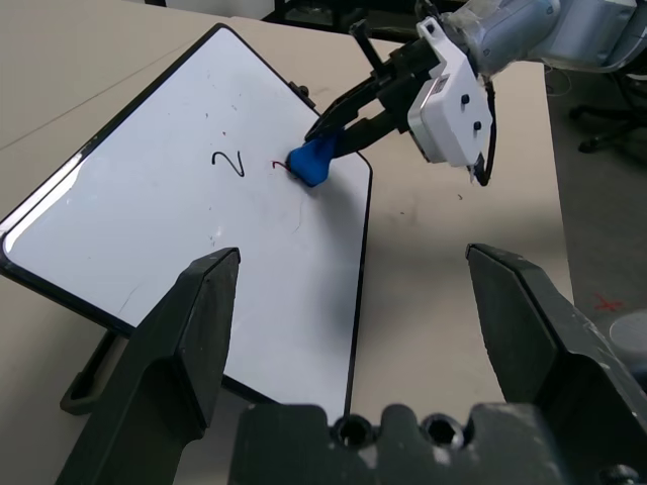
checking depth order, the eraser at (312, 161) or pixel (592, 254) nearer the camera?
the eraser at (312, 161)
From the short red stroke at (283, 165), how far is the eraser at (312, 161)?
2.3 centimetres
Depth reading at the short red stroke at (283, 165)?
30.9 centimetres
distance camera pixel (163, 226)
20.5 centimetres
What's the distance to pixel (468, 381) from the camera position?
26.1 centimetres
